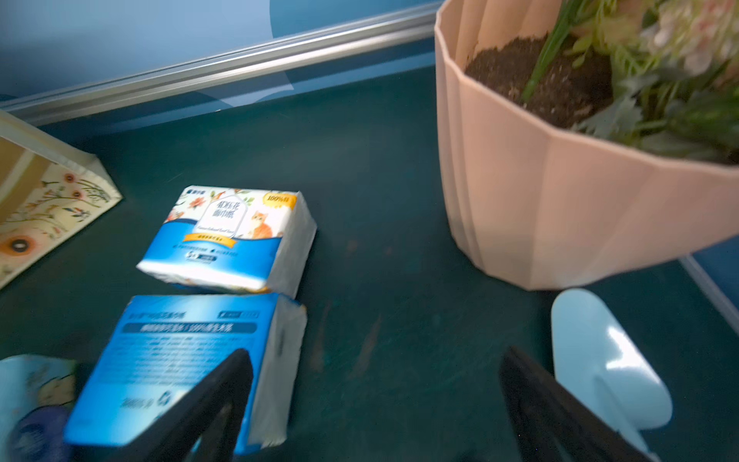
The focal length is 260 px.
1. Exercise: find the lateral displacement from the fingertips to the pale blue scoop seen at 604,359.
7.3 inches right
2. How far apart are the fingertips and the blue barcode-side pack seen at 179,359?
6.9 inches
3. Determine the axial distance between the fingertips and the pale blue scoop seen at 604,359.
3.0 inches
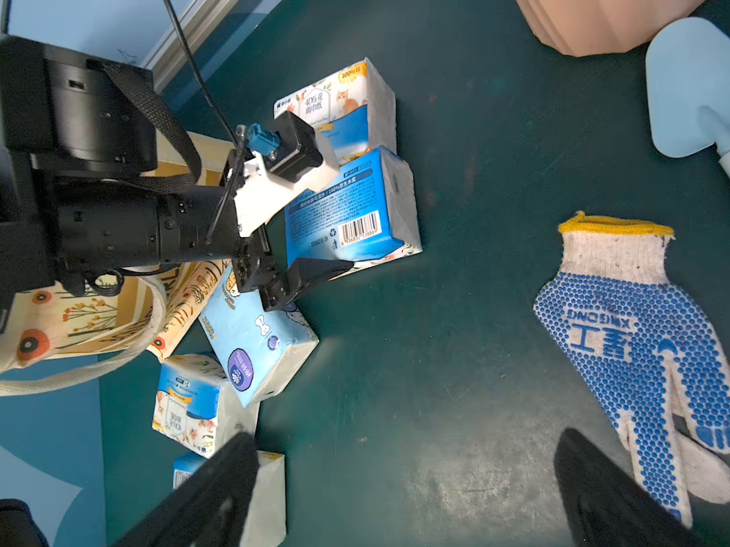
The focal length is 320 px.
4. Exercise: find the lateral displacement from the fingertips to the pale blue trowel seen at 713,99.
9.1 inches right
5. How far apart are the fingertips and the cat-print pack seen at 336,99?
13.0 inches
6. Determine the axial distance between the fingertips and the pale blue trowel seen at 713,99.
8.0 inches
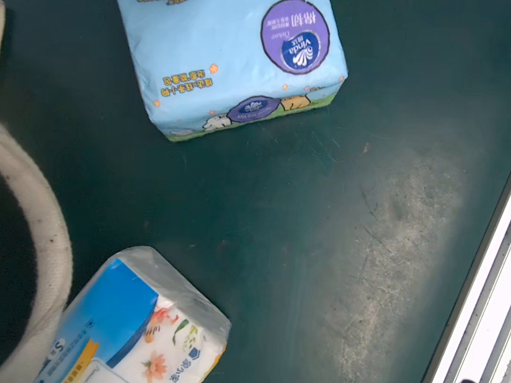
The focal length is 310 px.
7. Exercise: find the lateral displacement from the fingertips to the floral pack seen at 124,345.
3.8 inches left
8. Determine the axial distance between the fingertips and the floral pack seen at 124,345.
2.4 inches
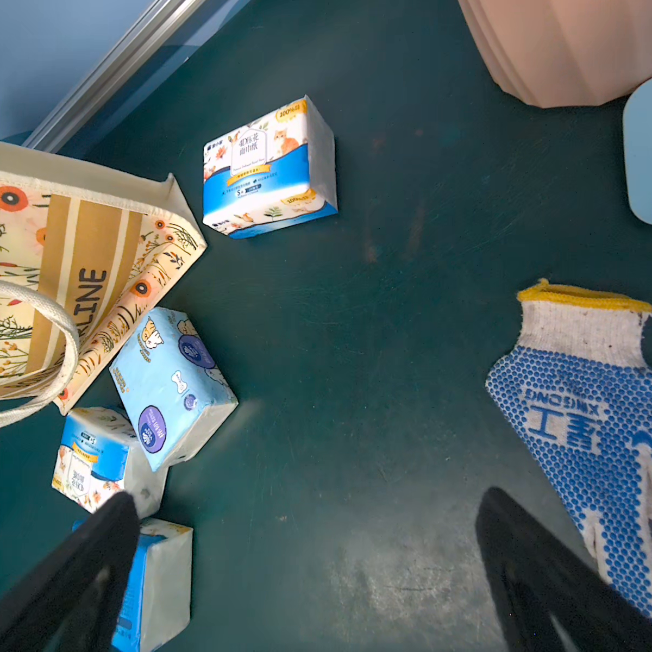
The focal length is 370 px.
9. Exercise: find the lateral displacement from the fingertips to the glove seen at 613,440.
8.0 inches right
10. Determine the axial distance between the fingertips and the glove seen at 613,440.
4.6 inches
